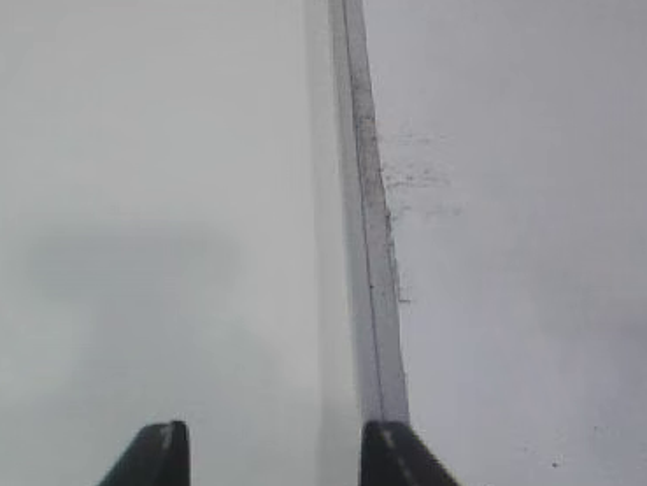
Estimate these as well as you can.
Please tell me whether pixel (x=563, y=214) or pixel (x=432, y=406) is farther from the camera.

pixel (x=563, y=214)

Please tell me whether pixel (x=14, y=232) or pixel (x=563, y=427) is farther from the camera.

pixel (x=14, y=232)

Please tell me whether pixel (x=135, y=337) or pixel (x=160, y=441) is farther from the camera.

pixel (x=135, y=337)

